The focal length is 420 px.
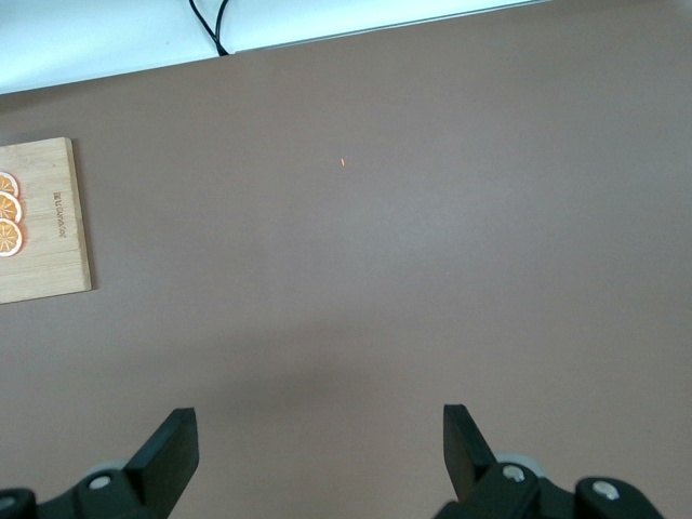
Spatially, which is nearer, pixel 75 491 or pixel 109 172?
pixel 75 491

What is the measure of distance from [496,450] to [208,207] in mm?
573

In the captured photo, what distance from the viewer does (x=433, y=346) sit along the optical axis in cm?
62.9

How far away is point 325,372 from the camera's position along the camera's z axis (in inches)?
24.97

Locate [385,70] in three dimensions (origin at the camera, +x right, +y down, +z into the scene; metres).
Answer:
(0.056, -0.289, 0.633)

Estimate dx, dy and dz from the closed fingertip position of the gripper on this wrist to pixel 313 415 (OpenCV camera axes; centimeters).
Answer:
(-4.3, 17.5, 47.1)

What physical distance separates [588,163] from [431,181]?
236mm

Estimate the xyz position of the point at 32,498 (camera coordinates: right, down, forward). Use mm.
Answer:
(-77, 58, 102)

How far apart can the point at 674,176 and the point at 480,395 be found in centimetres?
43.6

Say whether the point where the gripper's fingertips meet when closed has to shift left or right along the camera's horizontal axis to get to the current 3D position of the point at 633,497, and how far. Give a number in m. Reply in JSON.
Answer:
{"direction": "right", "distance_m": 0.074}

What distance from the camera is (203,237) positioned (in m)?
0.641

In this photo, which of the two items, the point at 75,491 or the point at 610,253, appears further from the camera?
the point at 610,253

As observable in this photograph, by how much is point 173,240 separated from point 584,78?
670mm

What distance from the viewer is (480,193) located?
628 mm

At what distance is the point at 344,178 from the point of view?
0.634m

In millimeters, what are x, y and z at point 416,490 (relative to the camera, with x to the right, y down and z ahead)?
(103, 347, 629)

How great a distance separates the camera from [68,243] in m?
0.634

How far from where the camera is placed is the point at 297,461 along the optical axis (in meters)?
0.635

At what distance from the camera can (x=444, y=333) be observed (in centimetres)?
62.9

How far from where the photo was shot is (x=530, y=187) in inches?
24.63

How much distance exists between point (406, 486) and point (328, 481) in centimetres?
11.8

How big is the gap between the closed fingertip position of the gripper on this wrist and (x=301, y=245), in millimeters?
483

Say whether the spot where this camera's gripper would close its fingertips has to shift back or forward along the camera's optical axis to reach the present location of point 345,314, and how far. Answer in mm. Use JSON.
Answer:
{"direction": "forward", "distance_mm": 470}

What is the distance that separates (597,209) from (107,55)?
31.01 inches
